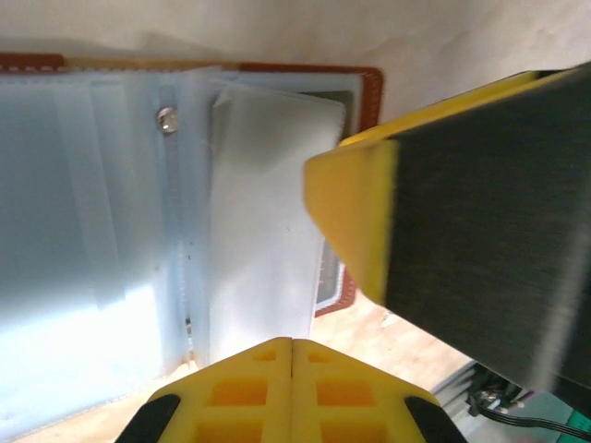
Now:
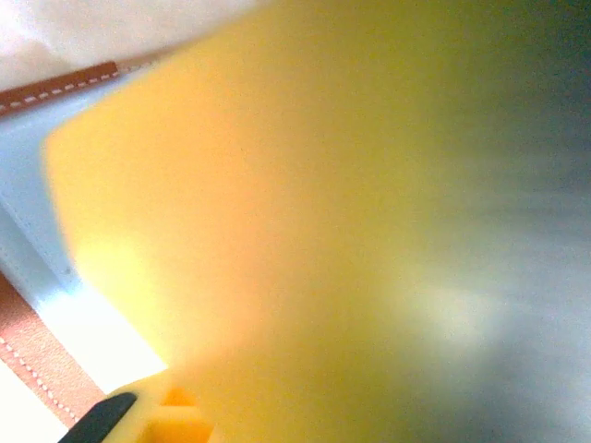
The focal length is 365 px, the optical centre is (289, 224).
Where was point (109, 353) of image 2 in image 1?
[21, 407]
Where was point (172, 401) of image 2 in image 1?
on the gripper
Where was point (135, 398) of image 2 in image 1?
on the gripper
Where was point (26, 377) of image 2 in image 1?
out of view
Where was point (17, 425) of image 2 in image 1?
out of view
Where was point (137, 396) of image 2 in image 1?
on the gripper
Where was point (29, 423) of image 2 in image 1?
out of view
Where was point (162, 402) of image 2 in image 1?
on the gripper
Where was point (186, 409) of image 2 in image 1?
on the gripper
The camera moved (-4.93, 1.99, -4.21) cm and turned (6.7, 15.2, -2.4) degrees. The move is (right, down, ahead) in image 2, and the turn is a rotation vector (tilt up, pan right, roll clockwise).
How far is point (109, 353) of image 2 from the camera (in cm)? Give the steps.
Match in image 1: (21, 407)
Lens distortion: small
Without the rotation = (21, 407) rotated by (-6.7, -15.2, 2.4) degrees = (-219, 516)
Disparity in x = -219 − 109 = -328 px
Pixels from centre = -219 − 289 = -508 px
Depth = (focal length × move right − pixels from centre × move ahead) ÷ disparity = (365 × (-4.93) − (-508) × (-4.21)) ÷ (-328) = (-1799.45 − 2138.68) ÷ (-328) = -3938.13 ÷ (-328) = 12.0 cm
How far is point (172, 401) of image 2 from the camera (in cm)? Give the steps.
Match in image 1: it moves with the camera, so can't triangulate
Depth ≈ 6.4 cm
